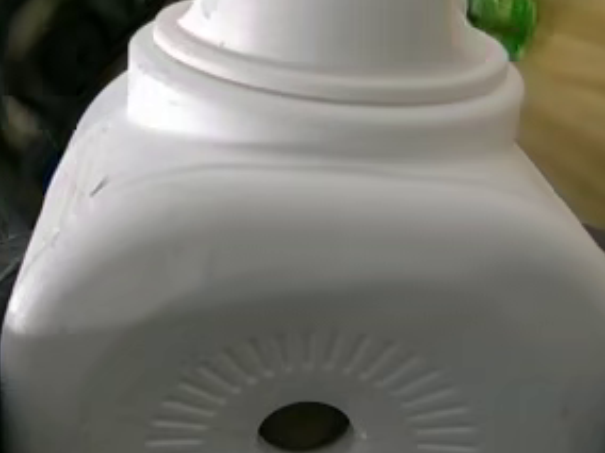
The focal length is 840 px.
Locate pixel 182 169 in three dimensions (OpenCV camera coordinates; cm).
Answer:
(-1.0, -0.5, 6.7)

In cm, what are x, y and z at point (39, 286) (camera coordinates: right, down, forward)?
(-2.2, 0.5, 6.7)

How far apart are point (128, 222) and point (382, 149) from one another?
22 mm

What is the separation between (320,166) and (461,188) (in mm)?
12

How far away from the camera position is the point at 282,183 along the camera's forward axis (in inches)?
2.63

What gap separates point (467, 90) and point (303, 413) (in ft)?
0.110

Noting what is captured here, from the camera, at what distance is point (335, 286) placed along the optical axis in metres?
0.068

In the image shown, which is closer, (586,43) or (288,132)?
(288,132)

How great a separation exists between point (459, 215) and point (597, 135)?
0.353m

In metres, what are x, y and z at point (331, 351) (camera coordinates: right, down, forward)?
(0.002, 0.011, 0.072)

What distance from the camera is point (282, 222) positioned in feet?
0.216

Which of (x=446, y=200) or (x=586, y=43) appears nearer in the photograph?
(x=446, y=200)

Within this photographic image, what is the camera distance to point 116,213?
0.214 ft

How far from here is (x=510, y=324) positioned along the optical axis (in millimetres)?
71

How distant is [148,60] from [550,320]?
0.042m

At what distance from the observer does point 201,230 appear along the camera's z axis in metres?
0.065

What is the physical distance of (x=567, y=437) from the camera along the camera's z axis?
0.253ft

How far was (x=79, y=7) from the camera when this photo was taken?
0.235m

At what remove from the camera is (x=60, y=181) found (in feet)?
0.268
